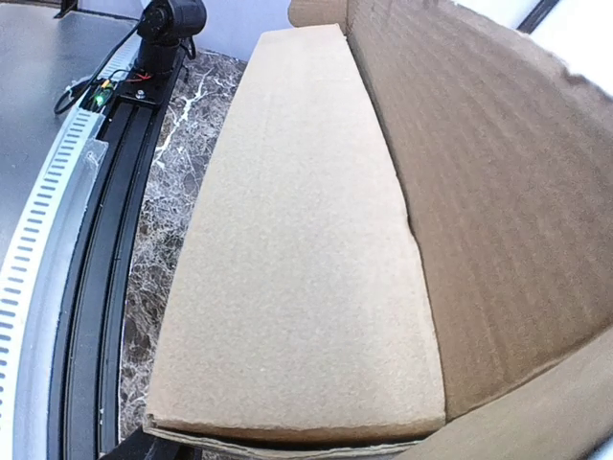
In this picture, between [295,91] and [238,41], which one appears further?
[238,41]

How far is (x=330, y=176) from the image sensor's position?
0.092 m

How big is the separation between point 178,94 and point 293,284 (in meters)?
0.493

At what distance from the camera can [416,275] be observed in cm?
7.2

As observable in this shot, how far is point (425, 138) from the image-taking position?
3.30 inches

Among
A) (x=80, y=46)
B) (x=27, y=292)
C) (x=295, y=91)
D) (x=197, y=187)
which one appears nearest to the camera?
(x=295, y=91)

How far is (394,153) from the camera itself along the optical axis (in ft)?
0.329

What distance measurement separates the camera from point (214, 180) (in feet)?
0.308

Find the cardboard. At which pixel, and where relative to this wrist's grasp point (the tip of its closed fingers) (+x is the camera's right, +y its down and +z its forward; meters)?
(306, 249), offset (0.002, -0.047, -0.017)

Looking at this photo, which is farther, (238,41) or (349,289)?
(238,41)

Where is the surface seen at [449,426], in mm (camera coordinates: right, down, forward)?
(29, 37, 50)

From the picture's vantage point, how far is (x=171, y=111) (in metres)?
0.437

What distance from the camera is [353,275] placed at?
0.237 ft

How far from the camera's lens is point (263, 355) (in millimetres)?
61

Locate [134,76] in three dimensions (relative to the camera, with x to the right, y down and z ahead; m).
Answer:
(-0.252, -0.238, 0.426)

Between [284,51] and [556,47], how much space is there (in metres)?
0.854

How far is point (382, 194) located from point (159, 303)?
0.259 metres

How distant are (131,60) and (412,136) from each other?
0.553 m
